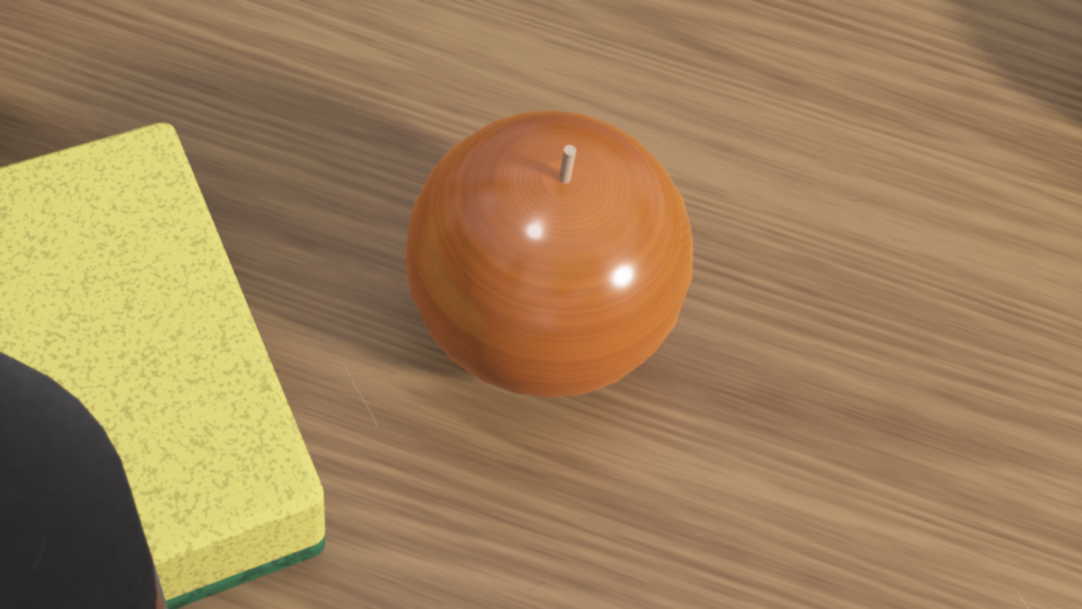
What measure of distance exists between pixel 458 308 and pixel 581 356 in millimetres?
28

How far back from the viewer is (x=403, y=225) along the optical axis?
0.388 metres

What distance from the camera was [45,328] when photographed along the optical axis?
13.00 inches

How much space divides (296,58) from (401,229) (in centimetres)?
5.9

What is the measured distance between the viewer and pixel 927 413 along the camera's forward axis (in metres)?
0.377

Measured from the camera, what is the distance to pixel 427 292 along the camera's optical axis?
0.337 m

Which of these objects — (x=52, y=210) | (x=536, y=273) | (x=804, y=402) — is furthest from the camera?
(x=804, y=402)

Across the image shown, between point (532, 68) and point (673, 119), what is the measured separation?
0.130 ft

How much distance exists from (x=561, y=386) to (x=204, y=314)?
78 mm

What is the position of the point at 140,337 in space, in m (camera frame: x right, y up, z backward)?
(-0.084, -0.007, -0.331)

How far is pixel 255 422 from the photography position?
324mm

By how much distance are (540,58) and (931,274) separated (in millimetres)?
116

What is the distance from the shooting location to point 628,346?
335 millimetres

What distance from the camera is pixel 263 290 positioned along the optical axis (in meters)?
0.375

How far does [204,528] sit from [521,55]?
16.6 centimetres

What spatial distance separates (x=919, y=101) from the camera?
42.5cm

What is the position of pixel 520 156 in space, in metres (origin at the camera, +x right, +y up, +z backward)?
(-0.004, 0.031, -0.331)

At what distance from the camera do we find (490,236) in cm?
32.5

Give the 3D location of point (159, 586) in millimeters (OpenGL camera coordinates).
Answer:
(-54, -40, -224)

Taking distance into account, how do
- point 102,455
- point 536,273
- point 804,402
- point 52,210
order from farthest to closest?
point 804,402 → point 52,210 → point 536,273 → point 102,455

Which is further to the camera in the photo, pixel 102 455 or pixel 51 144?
pixel 51 144

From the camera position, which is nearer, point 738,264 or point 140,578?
point 140,578
